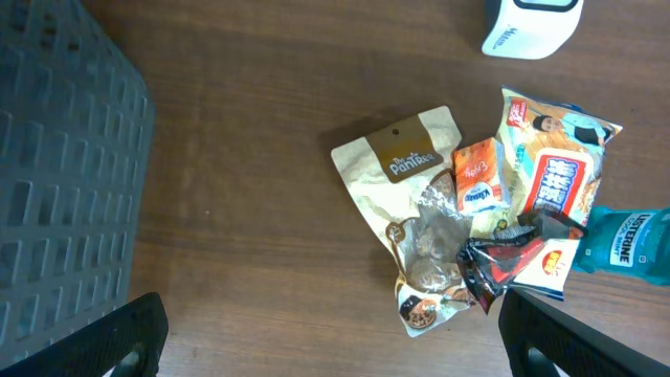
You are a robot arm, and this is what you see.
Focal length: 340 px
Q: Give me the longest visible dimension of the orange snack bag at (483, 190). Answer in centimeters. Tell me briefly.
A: 7.2 cm.
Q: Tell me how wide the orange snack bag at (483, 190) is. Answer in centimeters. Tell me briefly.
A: Close to 4.8 cm.
